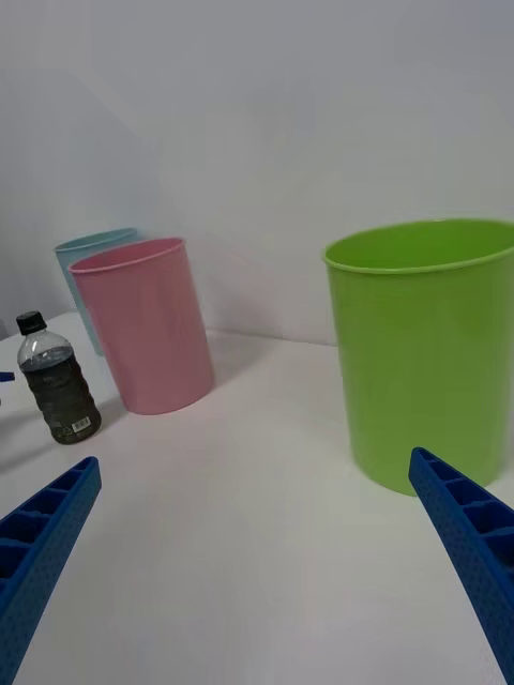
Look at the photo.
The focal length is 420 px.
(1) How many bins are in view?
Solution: There are three bins in view.
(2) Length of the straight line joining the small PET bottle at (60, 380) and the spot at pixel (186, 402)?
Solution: 0.164 metres.
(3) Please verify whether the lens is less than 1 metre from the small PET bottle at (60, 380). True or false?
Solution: True.
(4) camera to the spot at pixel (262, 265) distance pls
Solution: 0.664 metres.
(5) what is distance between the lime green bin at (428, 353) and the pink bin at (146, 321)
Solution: 0.339 metres.
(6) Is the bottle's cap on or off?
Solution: On
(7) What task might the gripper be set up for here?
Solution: It seems to be sorting an item, perhaps putting the bottle into one of the bins.
